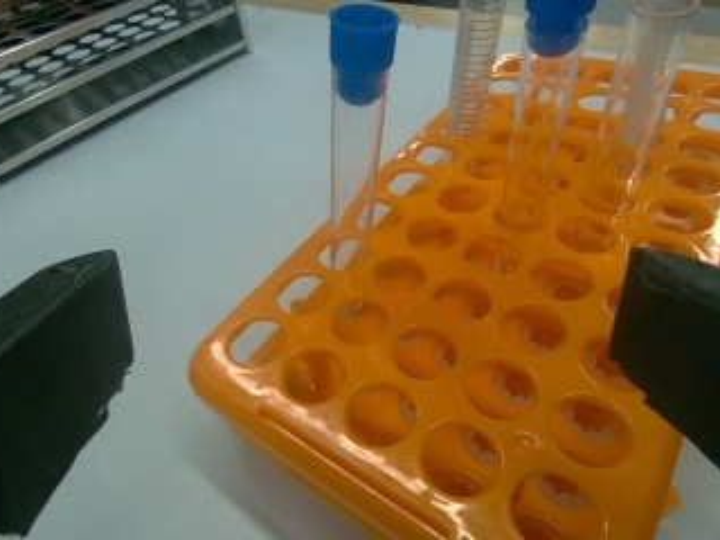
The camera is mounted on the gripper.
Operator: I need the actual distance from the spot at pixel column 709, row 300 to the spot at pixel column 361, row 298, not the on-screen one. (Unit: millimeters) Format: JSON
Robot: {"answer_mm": 100}
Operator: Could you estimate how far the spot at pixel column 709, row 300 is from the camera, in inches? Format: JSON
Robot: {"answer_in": 3}
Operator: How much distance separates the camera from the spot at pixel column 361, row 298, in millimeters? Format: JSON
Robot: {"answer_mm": 156}
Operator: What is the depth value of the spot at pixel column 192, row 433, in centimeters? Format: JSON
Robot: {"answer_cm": 18}
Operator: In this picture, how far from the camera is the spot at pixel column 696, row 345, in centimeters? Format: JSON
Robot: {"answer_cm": 7}
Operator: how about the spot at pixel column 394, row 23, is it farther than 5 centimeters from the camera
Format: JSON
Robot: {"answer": true}
